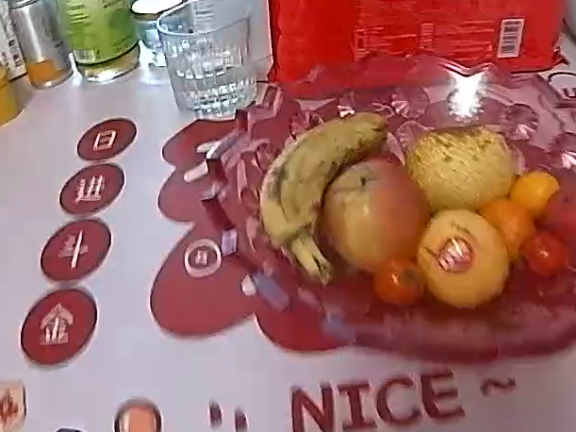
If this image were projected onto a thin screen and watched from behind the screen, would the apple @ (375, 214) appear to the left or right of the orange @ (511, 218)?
right

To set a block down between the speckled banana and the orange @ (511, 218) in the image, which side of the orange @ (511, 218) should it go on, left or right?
left

